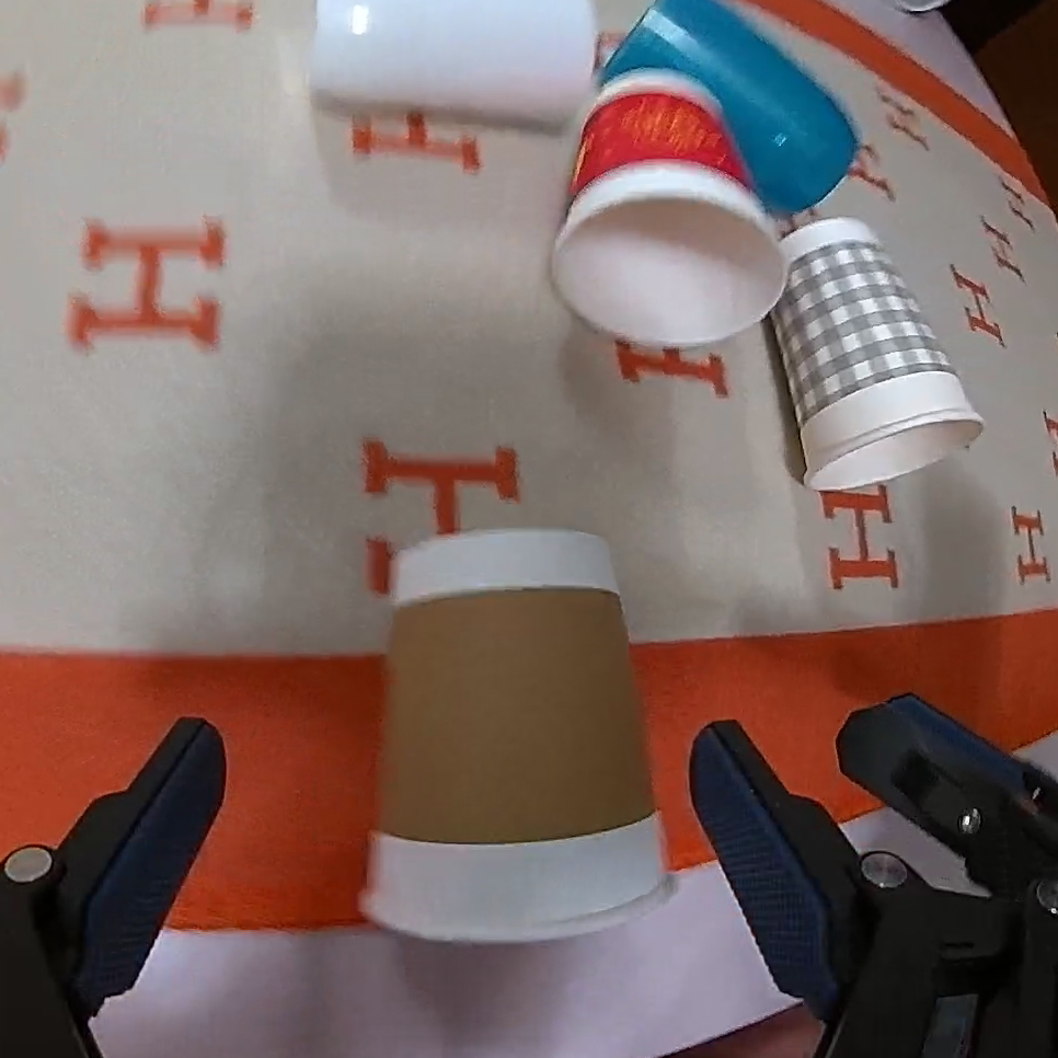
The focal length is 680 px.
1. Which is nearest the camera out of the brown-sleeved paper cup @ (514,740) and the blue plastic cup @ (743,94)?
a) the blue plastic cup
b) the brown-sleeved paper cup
b)
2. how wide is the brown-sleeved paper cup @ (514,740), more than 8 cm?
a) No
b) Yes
a)
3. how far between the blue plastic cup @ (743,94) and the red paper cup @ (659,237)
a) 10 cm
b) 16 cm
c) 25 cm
a)
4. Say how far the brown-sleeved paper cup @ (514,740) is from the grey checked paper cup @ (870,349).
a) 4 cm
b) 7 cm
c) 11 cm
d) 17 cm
d)
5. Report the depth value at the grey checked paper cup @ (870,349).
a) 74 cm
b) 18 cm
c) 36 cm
b)
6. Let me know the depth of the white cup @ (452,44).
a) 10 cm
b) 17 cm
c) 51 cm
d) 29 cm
b)
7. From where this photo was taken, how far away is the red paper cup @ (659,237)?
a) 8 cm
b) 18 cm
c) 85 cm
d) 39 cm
b)
